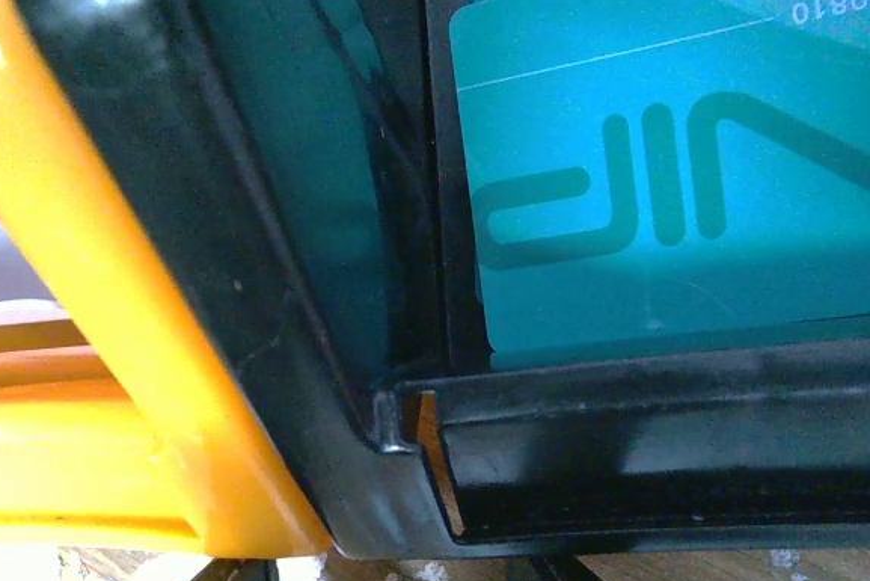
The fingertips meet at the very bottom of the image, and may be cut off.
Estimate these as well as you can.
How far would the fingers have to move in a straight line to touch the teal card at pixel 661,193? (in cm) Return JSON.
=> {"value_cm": 7.0}
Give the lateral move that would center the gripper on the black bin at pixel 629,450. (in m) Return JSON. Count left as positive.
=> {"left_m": -0.023}
